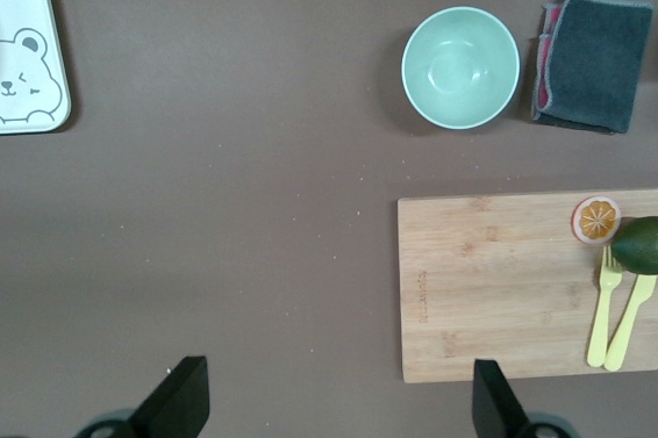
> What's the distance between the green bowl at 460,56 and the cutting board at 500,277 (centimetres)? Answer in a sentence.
Measured in 3D, the distance from the green bowl at 460,56 to the cutting board at 500,277 is 26 cm.
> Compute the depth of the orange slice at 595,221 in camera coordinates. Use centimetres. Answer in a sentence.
The orange slice at 595,221 sits 53 cm from the camera.
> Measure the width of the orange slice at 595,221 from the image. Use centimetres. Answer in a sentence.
The span of the orange slice at 595,221 from edge to edge is 6 cm.
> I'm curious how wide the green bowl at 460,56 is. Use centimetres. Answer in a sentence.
The green bowl at 460,56 has a width of 12 cm.
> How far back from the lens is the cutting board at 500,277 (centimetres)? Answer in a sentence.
The photo places the cutting board at 500,277 at a depth of 54 cm.
